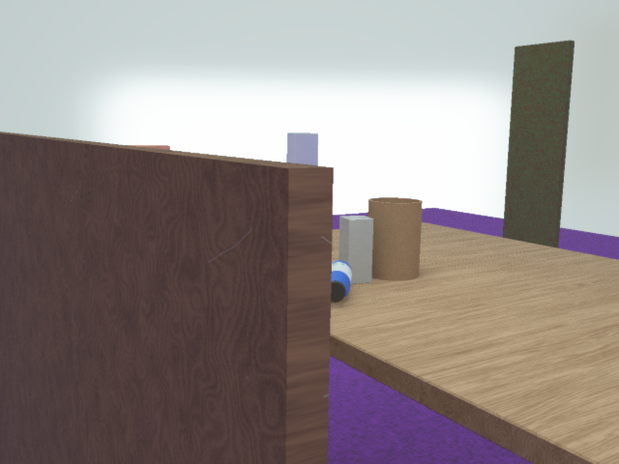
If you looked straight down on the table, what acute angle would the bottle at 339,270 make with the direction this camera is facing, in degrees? About 5 deg
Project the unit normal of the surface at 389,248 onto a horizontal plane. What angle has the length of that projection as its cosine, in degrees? About 0 deg
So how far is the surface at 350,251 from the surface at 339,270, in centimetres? About 8 centimetres
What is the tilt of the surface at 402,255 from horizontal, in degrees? About 89 deg
